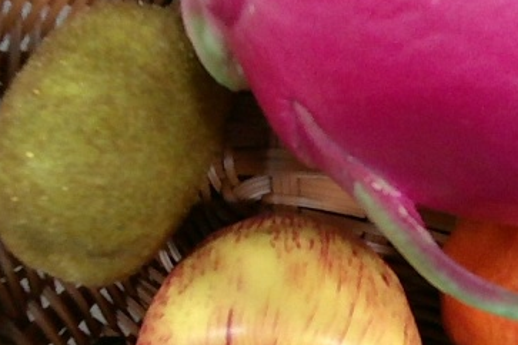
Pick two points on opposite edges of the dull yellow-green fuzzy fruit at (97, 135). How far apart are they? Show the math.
Actual span ≈ 4.6 cm
Edges: (18, 75), (190, 206)
Apparent span = sqrt((190 - 18)^2 + (206 - 75)^2) = 216 px
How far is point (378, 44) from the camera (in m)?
0.077
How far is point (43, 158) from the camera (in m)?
0.106
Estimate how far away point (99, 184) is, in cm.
10.8
